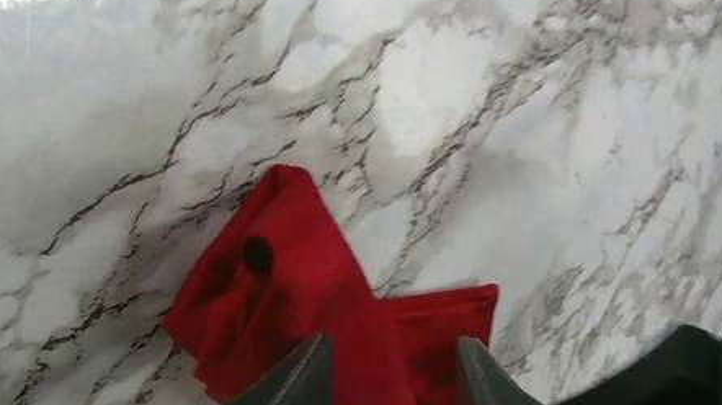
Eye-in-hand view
What is the remaining forward travel for the fingers to reach the red napkin @ (280, 280)? Answer: around 29 mm
Should the TCP slide left or right to align with the red napkin @ (280, 280)? Answer: left
